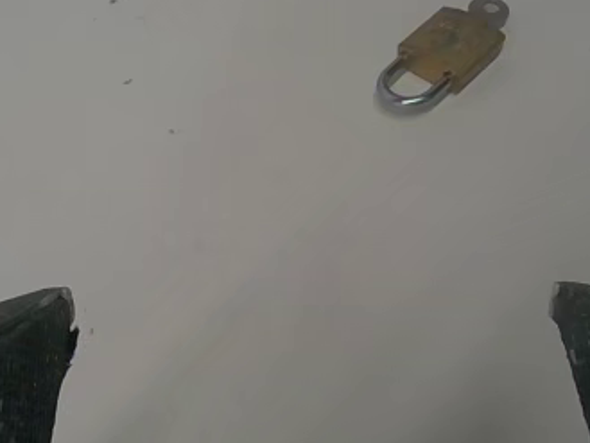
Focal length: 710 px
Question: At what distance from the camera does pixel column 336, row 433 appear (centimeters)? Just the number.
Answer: 14.7

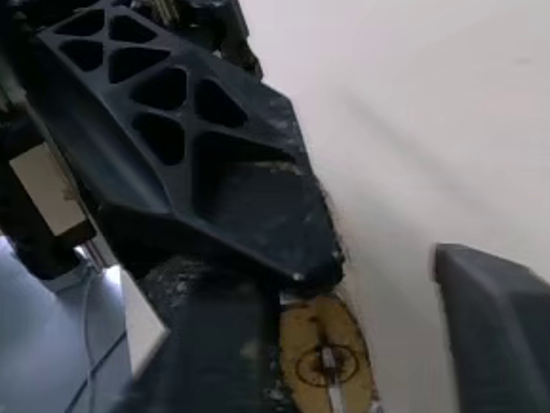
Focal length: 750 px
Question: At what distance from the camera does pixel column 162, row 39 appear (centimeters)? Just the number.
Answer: 11.3

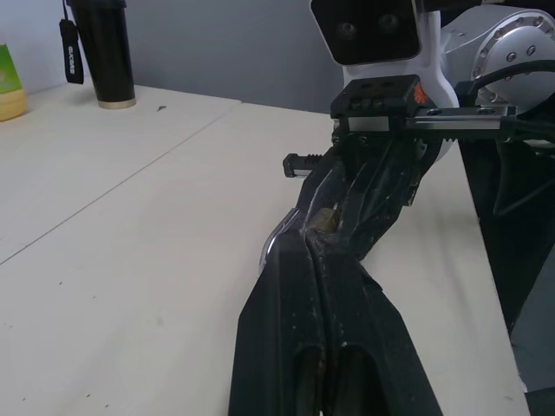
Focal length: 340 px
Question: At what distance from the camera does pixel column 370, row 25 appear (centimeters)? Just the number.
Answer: 13.7

